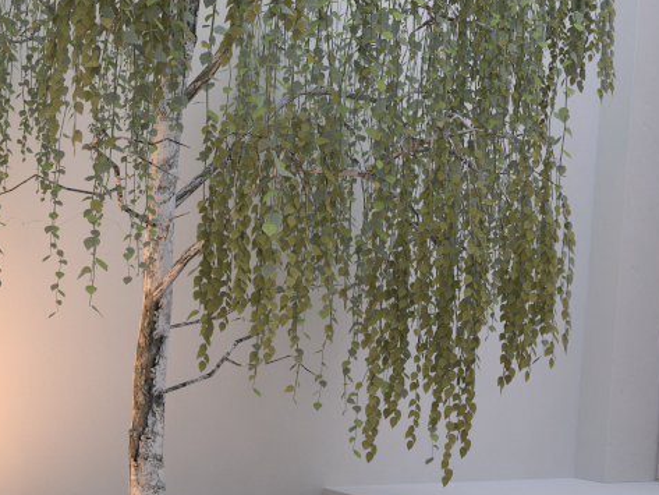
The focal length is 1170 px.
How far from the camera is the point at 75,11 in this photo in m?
2.24

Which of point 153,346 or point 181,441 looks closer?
point 153,346

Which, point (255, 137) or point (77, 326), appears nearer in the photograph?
point (255, 137)

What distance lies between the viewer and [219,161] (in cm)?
256

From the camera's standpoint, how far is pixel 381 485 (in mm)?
4179

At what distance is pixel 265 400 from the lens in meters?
3.99

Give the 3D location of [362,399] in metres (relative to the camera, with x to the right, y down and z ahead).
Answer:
(0.13, 0.54, 4.18)

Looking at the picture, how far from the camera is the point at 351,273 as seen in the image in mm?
4174

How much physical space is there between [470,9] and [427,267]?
699mm

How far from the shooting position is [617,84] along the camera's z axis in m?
4.68

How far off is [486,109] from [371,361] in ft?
2.23

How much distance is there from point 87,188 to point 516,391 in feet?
5.92

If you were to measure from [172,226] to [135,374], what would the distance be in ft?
1.33

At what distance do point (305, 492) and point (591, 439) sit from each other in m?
1.25

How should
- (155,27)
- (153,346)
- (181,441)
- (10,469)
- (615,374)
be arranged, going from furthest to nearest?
(615,374) → (181,441) → (10,469) → (153,346) → (155,27)

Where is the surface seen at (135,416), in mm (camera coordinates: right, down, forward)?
(-502, 454, 3214)

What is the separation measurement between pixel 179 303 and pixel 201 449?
48 cm

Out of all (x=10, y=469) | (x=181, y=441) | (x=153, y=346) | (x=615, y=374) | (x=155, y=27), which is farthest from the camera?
(x=615, y=374)

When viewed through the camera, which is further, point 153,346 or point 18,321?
point 18,321

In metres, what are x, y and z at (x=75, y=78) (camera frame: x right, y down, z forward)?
(-0.46, -0.30, 2.27)

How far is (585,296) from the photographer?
471 cm

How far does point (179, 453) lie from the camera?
3.84 m

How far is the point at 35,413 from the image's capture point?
143 inches
